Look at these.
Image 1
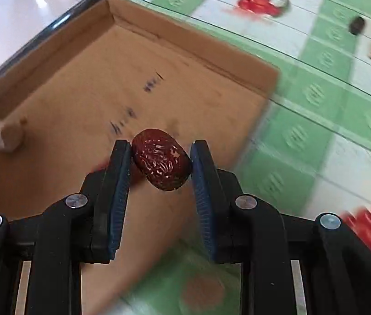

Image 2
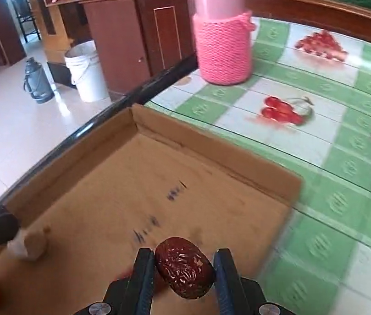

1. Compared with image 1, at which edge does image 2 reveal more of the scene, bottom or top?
top
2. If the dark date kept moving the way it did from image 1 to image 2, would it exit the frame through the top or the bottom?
the bottom
